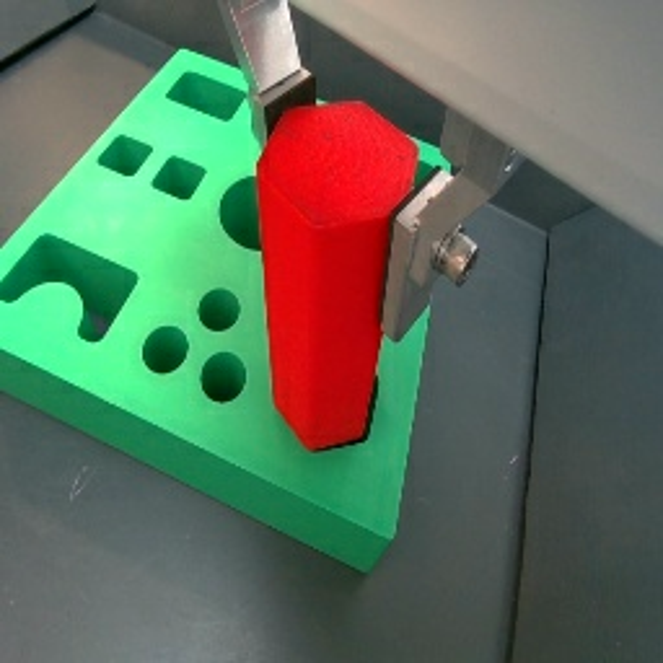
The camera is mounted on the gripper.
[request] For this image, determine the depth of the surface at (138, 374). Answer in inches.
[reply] Close to 7.6 in.
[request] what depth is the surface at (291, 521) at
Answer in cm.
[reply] 20.1 cm or so.
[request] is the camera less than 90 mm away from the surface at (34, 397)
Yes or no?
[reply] No
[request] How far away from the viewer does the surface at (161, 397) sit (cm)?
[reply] 19.0 cm or so.
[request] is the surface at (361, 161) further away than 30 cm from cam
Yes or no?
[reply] No
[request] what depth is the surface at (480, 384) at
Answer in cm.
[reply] 27.9 cm from the camera.
